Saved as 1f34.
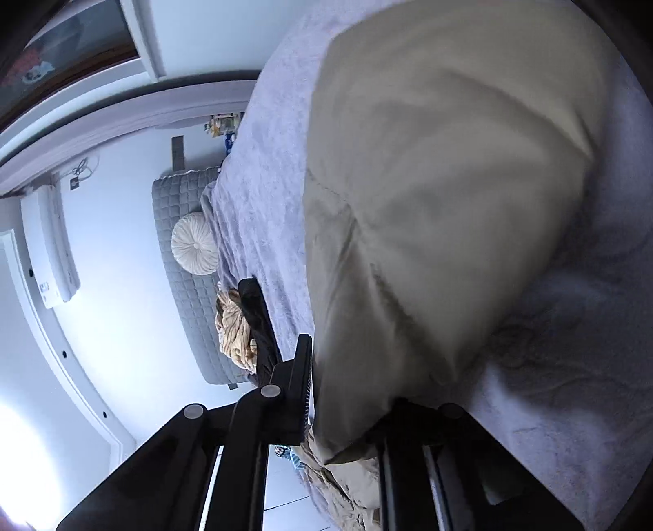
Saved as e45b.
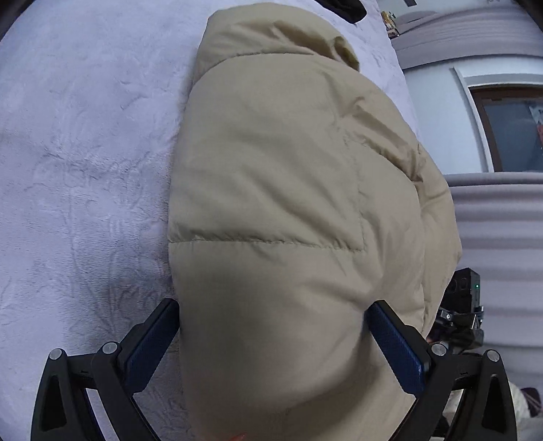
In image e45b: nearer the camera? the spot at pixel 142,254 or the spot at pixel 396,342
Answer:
the spot at pixel 396,342
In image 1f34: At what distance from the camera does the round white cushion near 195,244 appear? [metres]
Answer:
roughly 1.324 m
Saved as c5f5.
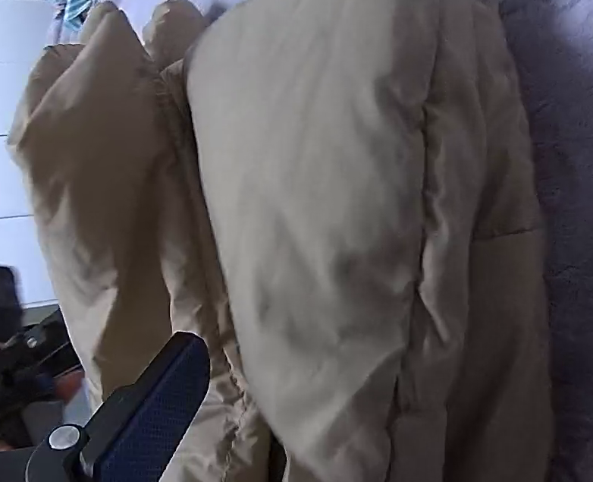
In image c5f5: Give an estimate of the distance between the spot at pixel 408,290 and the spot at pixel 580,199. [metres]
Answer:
roughly 0.059 m
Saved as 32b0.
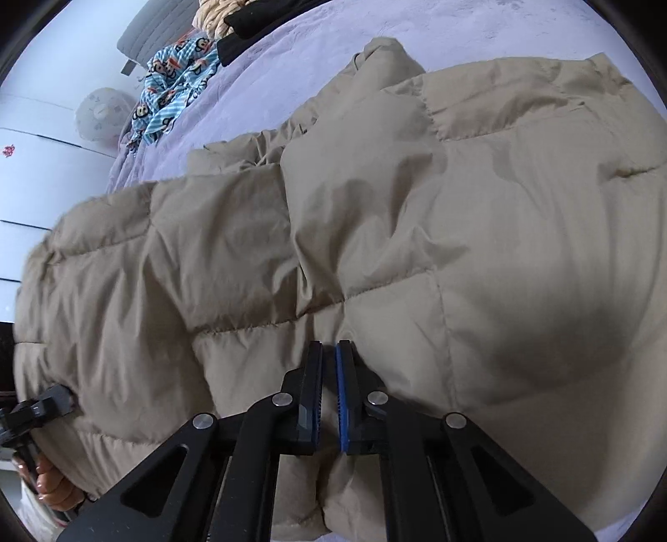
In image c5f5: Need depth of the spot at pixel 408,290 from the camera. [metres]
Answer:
roughly 0.093 m
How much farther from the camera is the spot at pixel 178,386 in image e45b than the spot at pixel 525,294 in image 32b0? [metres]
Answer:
0.053 m
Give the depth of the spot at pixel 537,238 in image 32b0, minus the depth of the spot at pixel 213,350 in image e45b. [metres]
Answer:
-0.021 m
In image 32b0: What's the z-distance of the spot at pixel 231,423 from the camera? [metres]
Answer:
roughly 0.071 m
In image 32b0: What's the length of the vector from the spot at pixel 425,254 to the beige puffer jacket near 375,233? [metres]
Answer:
roughly 0.025 m
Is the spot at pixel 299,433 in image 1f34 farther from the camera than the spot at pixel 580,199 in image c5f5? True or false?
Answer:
false
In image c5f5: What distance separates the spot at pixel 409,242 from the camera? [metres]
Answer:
roughly 0.091 m
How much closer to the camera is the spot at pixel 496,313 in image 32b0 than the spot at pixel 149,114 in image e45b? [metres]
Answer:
0.050 m
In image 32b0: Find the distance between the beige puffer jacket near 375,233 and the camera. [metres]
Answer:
roughly 0.109 m
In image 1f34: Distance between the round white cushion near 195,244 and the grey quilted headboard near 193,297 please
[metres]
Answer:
roughly 0.414 m
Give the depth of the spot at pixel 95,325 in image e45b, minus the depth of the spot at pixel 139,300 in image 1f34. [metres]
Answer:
-1.389 m
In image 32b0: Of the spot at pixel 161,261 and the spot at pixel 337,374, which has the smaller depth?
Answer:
the spot at pixel 337,374
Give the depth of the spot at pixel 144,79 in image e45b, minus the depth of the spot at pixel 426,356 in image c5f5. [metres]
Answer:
0.030 m
